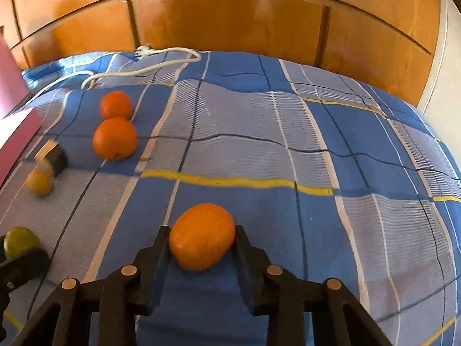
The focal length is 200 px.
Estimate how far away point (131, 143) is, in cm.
16.8
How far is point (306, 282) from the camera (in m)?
0.071
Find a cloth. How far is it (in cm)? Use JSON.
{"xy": [335, 177], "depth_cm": 15.0}
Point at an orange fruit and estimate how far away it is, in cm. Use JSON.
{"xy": [202, 235], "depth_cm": 9.7}
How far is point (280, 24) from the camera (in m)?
0.291
